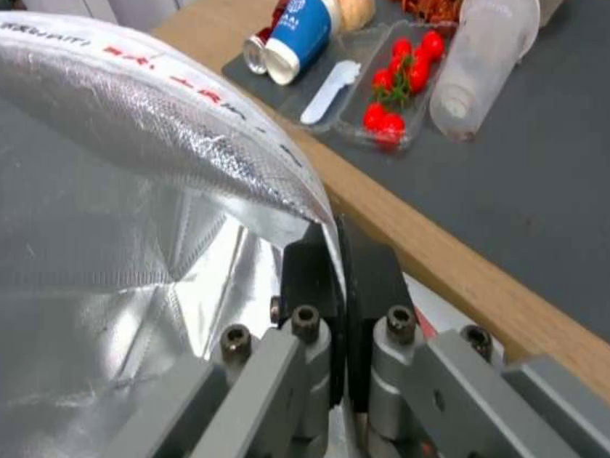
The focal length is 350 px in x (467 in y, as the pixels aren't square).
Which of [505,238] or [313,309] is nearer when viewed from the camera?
[313,309]

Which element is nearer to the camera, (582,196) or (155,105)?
(155,105)

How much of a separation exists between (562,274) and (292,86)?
0.394 meters

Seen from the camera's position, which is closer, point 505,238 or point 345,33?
point 505,238

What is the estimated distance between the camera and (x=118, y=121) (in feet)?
0.412

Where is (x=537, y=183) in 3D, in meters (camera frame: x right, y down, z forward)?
(0.219, -0.032, 0.331)

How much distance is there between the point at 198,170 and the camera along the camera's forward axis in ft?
0.418

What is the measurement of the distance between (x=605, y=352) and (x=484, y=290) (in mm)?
79

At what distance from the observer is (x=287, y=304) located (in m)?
0.101

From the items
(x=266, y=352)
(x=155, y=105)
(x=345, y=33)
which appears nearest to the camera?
(x=266, y=352)

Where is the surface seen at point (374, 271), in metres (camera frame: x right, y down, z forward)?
(0.021, 0.010, 0.109)

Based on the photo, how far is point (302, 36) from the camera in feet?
1.680

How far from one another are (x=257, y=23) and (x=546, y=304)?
2.074 ft

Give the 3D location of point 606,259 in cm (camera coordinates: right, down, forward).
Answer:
(23.7, 1.8, 27.6)

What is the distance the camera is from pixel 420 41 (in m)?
0.501

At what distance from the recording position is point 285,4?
584mm

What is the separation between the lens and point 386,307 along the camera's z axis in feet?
0.322

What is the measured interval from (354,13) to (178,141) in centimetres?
50.9

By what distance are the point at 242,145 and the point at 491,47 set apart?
1.120 ft

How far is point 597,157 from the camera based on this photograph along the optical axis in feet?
1.081

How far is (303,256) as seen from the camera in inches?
4.48

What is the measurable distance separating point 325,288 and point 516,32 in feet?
1.265

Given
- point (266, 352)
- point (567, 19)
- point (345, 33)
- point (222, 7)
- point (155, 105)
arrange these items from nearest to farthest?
point (266, 352), point (155, 105), point (567, 19), point (345, 33), point (222, 7)
